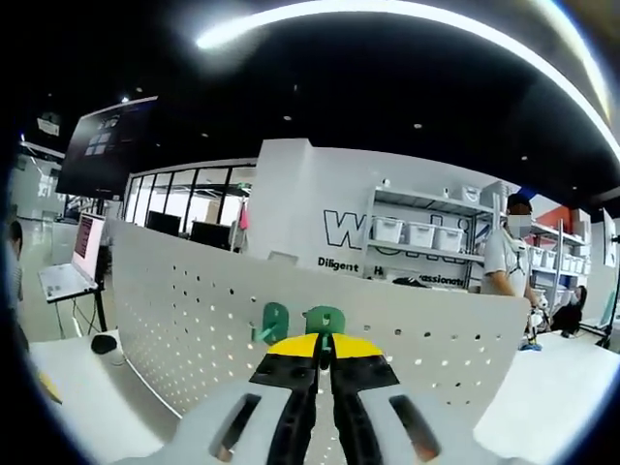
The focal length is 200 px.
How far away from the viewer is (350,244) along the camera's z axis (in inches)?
101.75

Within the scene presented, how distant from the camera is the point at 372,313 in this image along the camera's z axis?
0.487 ft

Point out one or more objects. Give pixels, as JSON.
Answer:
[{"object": "wall screen", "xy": [107, 145]}, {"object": "stand", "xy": [73, 266]}]

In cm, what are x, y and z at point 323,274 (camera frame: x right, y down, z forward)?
(0.2, 2.9, 16.0)

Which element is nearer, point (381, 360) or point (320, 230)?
point (381, 360)

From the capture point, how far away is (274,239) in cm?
263.4

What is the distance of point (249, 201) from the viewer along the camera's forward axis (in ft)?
8.989

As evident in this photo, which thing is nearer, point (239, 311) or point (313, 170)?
point (239, 311)

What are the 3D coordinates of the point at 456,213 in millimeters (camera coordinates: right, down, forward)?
(1785, -311, 2262)

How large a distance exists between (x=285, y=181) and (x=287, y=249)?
0.915 metres

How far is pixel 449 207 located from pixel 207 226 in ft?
12.052

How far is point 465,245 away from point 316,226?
2.074m

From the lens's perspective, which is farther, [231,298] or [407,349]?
[231,298]

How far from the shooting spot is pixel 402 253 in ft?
7.827

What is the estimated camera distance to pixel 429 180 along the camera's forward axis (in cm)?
244.2

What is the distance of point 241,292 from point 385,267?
241.1 centimetres

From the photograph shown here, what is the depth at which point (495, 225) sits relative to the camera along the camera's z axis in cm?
168.5

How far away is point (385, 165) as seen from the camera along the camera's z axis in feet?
8.517
